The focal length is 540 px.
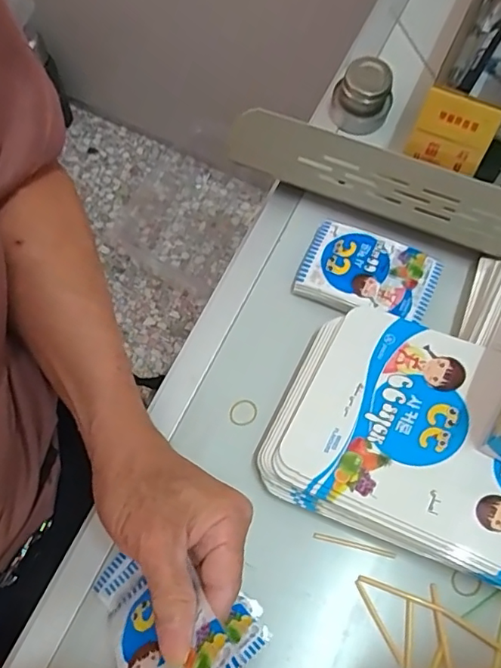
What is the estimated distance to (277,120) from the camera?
1.471 feet

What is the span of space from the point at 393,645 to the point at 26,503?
27.5 cm

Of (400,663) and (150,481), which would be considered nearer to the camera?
(150,481)

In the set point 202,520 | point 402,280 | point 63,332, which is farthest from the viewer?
point 402,280

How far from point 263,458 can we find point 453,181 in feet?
0.80

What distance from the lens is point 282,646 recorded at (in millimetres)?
344

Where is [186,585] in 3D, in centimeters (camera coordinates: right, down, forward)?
(-3.4, 13.5, 25.9)

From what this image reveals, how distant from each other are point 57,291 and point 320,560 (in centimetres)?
25.8

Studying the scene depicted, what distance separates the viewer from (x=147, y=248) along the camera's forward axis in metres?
1.23

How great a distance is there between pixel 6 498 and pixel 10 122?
0.733ft

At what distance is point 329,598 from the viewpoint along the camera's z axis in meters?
0.36

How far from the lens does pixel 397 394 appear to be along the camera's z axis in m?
0.38

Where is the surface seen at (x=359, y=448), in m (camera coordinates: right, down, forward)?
(0.073, 0.084, 0.361)

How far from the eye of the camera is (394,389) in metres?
0.38

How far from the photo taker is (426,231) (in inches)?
18.36

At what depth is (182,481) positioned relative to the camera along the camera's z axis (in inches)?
11.01

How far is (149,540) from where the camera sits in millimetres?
260

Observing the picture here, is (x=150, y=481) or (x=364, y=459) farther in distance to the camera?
(x=364, y=459)

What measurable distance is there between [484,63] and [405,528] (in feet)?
1.41

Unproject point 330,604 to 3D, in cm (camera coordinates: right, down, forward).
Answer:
(5.7, 19.8, 35.8)

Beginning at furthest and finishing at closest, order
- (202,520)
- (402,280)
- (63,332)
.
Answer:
(402,280), (63,332), (202,520)
